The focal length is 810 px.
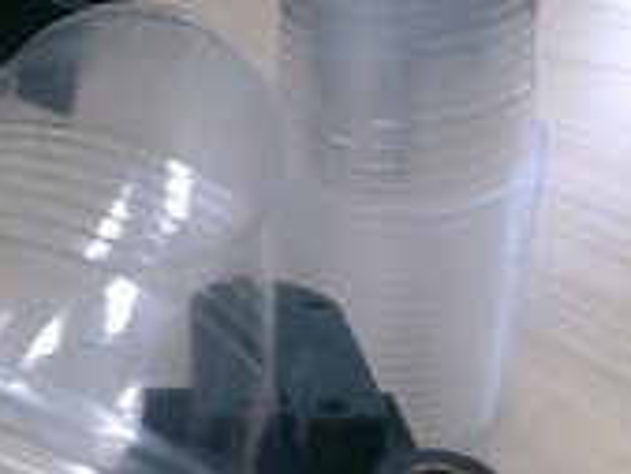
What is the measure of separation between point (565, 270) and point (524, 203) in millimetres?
120

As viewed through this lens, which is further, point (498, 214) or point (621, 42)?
point (621, 42)

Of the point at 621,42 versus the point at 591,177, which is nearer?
the point at 591,177

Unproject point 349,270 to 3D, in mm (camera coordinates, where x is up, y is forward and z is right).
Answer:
(-9, 204, 7)

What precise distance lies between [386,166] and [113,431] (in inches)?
5.06

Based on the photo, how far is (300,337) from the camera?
0.098 metres

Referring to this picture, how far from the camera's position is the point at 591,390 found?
26.9cm

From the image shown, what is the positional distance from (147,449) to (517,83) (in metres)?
0.144

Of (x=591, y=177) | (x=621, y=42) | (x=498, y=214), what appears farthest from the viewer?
(x=621, y=42)

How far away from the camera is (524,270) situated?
23.0 cm

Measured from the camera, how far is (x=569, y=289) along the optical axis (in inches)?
12.20

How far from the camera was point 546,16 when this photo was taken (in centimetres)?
52.7

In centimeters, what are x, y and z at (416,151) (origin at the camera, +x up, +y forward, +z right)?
(1.8, 18.5, 2.1)

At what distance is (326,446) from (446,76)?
0.114 m

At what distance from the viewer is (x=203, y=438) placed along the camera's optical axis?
7.7cm

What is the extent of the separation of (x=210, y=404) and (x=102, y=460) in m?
0.017

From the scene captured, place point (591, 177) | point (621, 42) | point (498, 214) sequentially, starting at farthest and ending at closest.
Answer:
point (621, 42) > point (591, 177) > point (498, 214)

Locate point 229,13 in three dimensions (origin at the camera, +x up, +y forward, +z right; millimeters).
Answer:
(154, 572, -61)

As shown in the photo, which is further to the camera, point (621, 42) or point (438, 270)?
point (621, 42)

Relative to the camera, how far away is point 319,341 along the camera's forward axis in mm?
98

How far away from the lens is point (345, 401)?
0.276ft

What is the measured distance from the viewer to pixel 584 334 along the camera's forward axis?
0.954ft
